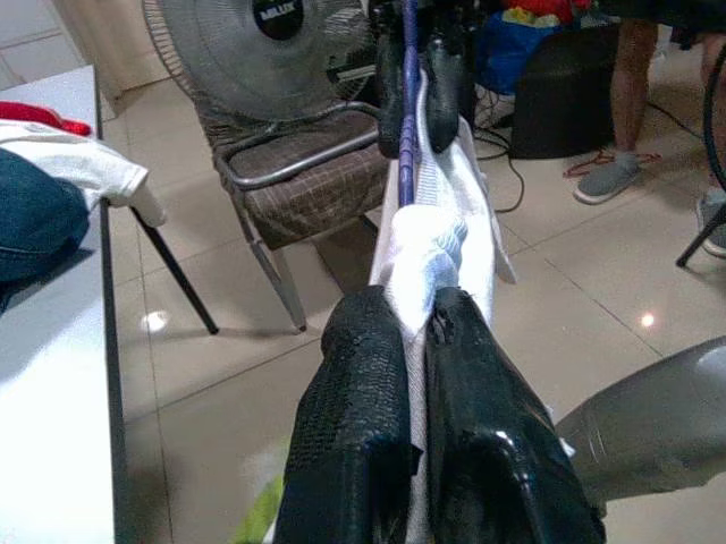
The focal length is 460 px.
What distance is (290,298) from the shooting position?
1151mm

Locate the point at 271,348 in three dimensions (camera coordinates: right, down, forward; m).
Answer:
(-0.240, 0.186, 1.186)

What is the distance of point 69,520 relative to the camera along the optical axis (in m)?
0.245

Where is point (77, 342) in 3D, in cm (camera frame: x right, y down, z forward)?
(-21.0, 4.8, 33.4)

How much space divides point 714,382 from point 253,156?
994 mm

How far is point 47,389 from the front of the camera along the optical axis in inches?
12.16

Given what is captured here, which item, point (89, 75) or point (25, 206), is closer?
point (25, 206)

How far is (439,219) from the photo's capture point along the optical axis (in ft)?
0.332

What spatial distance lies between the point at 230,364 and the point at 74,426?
905 mm

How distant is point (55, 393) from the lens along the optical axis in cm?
30.6

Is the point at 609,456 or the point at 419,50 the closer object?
the point at 419,50

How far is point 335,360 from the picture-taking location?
0.225 ft

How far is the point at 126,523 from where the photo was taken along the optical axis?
0.823ft

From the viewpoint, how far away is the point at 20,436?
287mm

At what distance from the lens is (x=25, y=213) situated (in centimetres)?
35.6

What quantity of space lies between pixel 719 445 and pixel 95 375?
1.449 feet

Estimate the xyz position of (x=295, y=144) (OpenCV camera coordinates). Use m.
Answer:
(-0.167, -0.323, 1.106)

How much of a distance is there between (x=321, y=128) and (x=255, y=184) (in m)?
0.261

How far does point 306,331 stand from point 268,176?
42.2 centimetres

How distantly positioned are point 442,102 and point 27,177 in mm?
351

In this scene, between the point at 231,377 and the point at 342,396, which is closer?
the point at 342,396

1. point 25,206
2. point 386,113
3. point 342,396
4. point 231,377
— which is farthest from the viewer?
point 231,377

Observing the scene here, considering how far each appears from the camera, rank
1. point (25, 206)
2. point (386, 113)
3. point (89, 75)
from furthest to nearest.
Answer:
point (89, 75) > point (25, 206) > point (386, 113)
